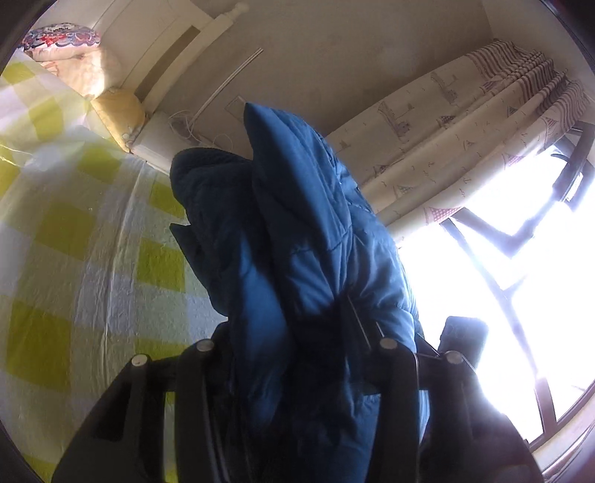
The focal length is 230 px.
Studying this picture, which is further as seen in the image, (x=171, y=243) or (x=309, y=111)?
(x=309, y=111)

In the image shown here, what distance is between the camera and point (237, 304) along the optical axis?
84 mm

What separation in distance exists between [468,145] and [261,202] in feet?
2.814

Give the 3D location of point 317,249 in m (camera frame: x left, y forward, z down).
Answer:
(-0.009, 0.095, 0.002)

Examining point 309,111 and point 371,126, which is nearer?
point 371,126

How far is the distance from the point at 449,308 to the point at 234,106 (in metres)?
1.331

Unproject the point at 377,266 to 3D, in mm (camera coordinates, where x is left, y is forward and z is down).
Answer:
(-39, 105, 10)

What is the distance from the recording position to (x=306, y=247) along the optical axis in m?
0.094

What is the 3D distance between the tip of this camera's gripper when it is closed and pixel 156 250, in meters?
0.173

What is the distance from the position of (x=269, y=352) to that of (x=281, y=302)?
0.070ft

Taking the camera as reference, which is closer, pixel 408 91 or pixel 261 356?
pixel 261 356

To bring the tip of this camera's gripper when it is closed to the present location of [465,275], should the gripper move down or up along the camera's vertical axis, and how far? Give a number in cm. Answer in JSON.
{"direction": "down", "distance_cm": 11.3}

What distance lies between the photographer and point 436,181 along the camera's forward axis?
0.597m

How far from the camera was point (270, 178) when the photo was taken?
9.8cm

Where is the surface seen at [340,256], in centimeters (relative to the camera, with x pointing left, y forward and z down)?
(-1.9, 9.7, 0.5)

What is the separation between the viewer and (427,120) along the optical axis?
0.775m

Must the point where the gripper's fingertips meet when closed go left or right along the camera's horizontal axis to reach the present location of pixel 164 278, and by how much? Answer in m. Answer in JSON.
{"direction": "left", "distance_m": 0.132}

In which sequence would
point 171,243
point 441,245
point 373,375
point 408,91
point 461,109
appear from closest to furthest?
point 373,375, point 171,243, point 461,109, point 408,91, point 441,245

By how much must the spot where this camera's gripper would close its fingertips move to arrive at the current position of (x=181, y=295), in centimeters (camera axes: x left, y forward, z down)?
(11.6, 7.7, 1.7)

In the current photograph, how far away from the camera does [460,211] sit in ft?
2.751

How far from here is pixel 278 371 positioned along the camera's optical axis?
8.1 cm

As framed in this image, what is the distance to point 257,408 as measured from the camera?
71 millimetres

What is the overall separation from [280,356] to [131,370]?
0.196 ft

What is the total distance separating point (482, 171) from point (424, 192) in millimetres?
237

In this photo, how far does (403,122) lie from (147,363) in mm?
1093

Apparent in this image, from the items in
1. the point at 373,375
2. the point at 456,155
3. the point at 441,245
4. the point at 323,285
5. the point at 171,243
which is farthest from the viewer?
the point at 441,245

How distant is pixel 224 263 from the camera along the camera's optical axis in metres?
0.092
